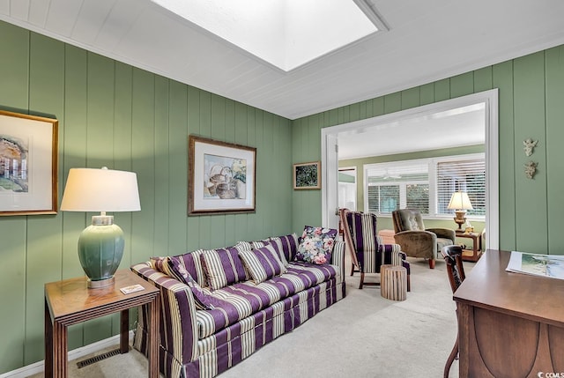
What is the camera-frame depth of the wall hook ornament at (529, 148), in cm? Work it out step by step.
Edge pixels: (529, 137), (529, 156)
Physical size across the view: about 15.9 cm
Size in the image = 156 - 137 = 19 px
Focal length: about 270 px
Distance from the camera = focal length * physical size / size in the image = 270 * 15.9 / 19 = 225.9 cm
